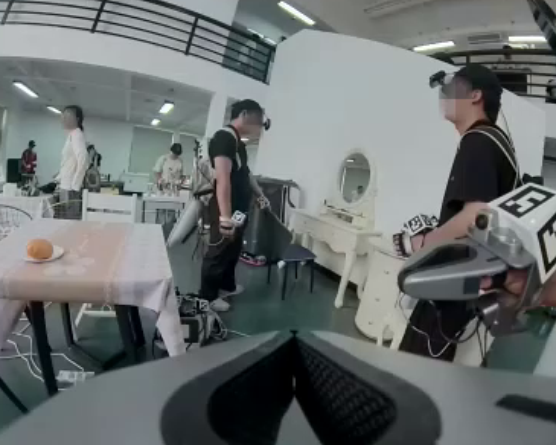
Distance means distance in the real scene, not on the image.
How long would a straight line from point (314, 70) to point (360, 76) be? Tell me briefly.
About 0.90 m.
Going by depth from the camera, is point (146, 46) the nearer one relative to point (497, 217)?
no
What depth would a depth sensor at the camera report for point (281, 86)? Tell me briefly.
Estimated at 3.64 m.
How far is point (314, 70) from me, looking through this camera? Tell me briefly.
Estimated at 3.01 m.
